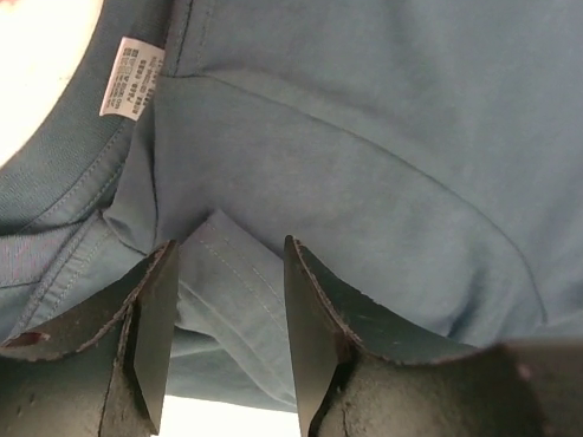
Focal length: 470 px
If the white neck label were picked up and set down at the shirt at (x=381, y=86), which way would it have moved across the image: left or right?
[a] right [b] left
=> a
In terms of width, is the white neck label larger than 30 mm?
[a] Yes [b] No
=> b
